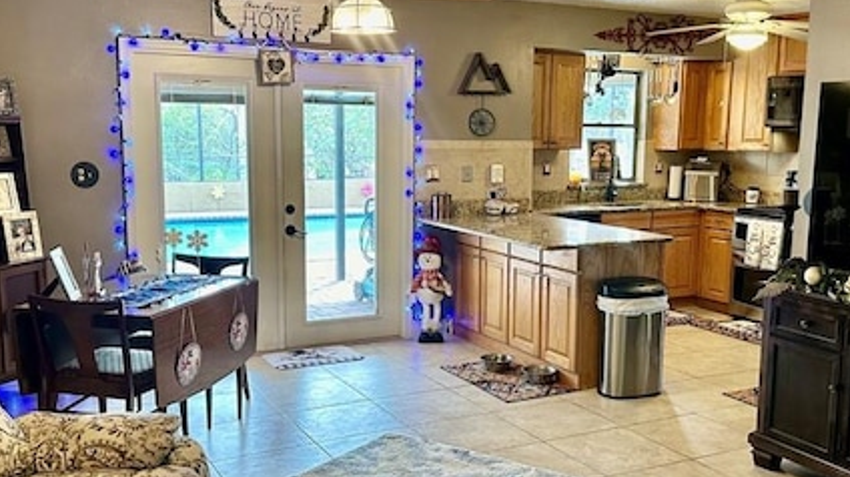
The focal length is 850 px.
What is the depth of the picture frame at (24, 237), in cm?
493.0
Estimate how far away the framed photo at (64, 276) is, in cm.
412.9
